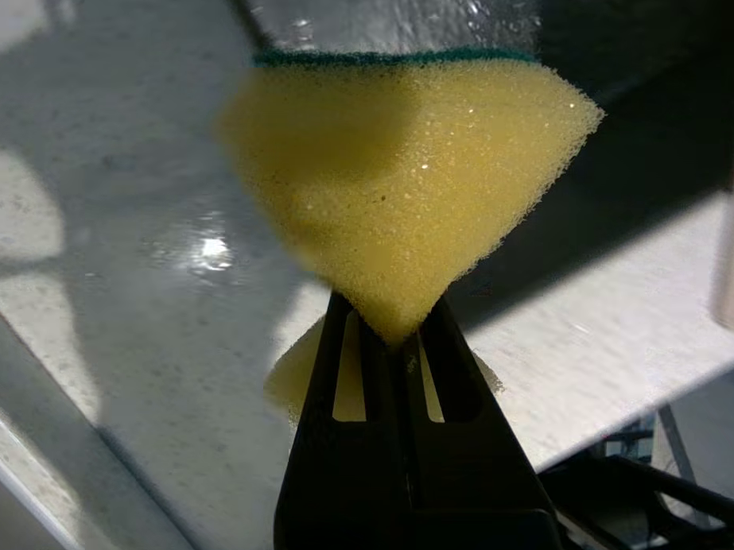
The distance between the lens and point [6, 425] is 0.186 m.
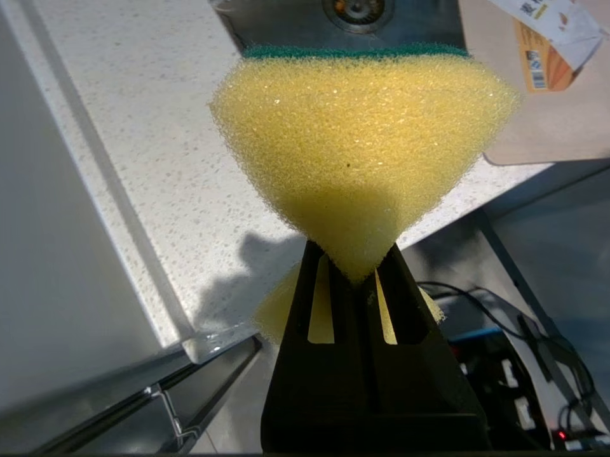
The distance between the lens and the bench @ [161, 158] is 0.371 m.
